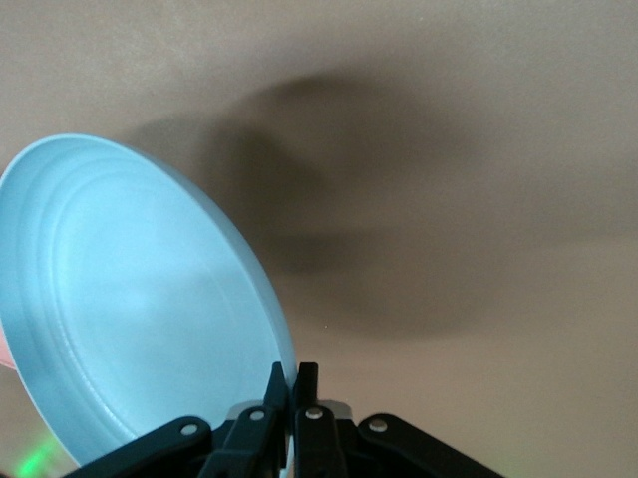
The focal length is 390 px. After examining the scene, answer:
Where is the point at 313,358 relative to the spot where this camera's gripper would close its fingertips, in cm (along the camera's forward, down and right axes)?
(16.5, 4.1, 0.4)

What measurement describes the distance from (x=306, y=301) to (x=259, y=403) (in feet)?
0.56

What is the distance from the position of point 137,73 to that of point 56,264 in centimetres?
12.5

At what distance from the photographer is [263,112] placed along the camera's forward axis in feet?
0.76

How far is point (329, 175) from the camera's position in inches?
9.60

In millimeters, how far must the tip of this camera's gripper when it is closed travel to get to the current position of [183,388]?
74

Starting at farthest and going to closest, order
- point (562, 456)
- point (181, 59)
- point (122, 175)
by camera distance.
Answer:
point (562, 456) > point (181, 59) > point (122, 175)

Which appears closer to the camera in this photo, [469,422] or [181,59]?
[181,59]

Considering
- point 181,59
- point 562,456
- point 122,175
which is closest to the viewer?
point 122,175

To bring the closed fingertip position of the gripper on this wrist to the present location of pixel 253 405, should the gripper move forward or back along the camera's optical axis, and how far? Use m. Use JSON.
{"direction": "back", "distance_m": 0.042}

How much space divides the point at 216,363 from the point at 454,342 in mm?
181

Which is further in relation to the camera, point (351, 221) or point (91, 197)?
point (351, 221)

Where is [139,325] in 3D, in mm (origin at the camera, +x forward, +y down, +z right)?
(199, 44, -95)

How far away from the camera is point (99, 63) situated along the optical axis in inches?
9.44

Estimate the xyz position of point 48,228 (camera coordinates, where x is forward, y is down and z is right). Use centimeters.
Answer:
(18.8, -0.6, -13.5)

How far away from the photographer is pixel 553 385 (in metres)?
0.28

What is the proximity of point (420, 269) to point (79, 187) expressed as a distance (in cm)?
20.3

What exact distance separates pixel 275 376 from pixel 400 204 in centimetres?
14.1

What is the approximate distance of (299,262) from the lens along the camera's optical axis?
11.16 inches

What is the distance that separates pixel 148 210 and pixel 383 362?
22.4 cm

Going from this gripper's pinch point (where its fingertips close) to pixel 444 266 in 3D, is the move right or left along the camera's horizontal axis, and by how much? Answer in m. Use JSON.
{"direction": "right", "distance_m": 0.093}

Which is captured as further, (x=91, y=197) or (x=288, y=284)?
(x=288, y=284)

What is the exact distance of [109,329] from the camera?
0.21m

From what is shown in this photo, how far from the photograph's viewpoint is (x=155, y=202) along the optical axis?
0.541 feet

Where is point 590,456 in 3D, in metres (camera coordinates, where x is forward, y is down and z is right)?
(0.309, 0.175, 0.217)

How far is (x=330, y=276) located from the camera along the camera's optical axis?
284 millimetres

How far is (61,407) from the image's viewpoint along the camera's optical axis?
0.699 feet
